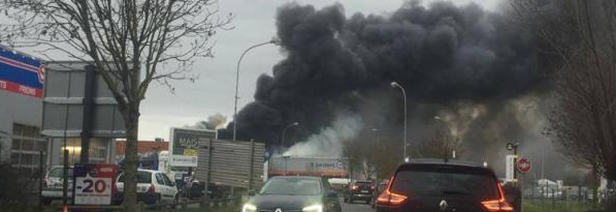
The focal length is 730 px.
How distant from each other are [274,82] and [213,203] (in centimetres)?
3300

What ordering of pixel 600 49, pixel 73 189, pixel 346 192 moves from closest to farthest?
pixel 73 189 < pixel 600 49 < pixel 346 192

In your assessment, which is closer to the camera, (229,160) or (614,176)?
(614,176)

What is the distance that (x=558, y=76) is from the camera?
59.2 ft

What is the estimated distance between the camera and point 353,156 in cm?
7086

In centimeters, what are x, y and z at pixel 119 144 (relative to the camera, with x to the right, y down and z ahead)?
(-1873, 379, 7266)

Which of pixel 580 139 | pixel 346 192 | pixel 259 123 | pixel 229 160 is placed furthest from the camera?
pixel 259 123

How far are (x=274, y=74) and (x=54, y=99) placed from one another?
4755cm

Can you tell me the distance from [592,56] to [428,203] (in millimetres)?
9439

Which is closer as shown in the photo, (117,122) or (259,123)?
(117,122)

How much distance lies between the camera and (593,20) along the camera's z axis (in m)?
16.2

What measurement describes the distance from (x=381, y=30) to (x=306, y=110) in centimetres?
894

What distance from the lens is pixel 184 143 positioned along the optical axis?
1618 inches

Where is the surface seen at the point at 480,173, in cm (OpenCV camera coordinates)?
(203, 79, 862)

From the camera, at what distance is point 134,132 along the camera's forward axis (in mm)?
12404

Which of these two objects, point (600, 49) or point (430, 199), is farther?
point (600, 49)

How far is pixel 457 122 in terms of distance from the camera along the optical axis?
6375 centimetres

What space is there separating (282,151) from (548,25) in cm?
4556

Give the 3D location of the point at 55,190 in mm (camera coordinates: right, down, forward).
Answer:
(-7050, 2360, 20435)

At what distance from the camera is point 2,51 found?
2527 cm

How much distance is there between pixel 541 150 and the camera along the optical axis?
60769mm

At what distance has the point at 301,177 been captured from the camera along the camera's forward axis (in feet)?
56.3

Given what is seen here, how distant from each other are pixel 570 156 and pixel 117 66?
18660 millimetres
